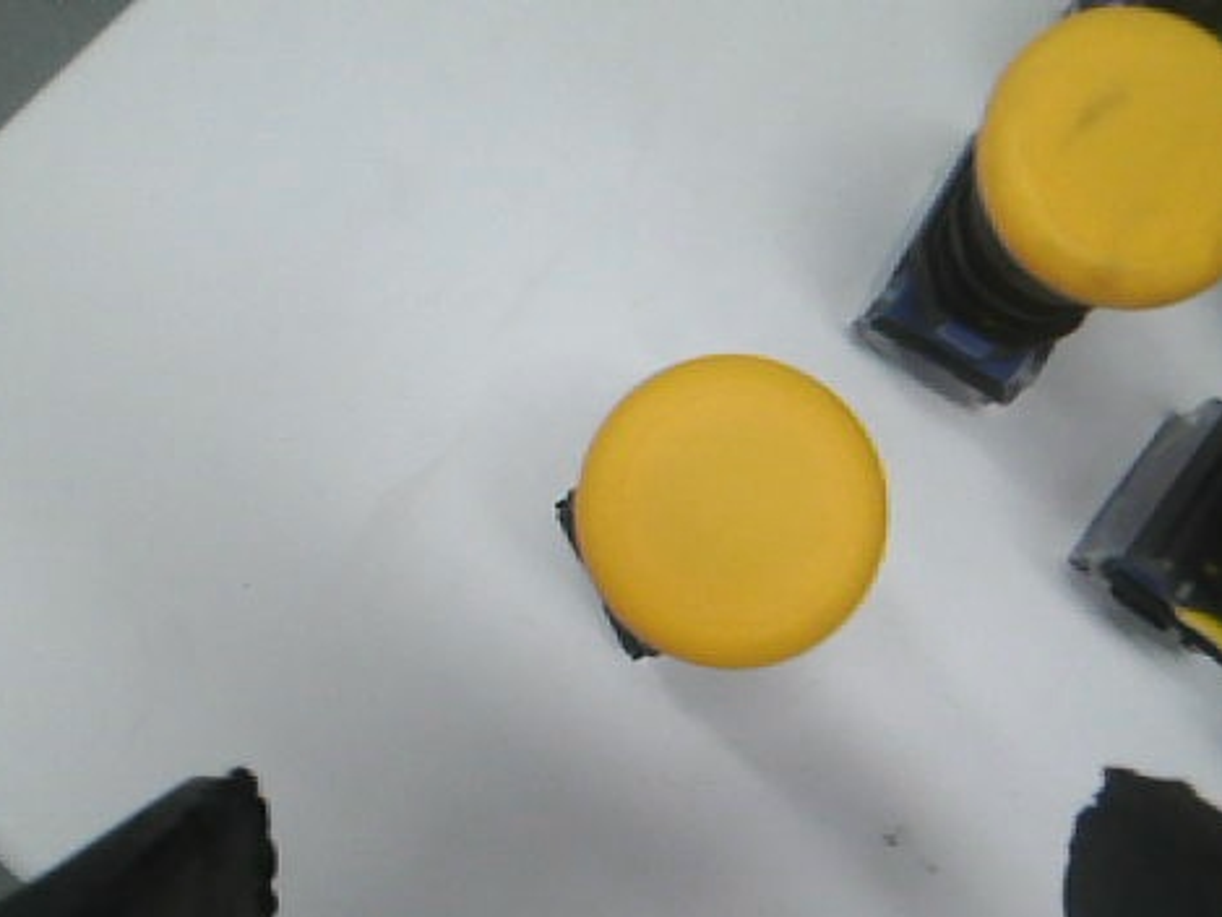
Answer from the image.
Measured across, the yellow mushroom-cap push button at 723,514 comes to 3.7 cm.
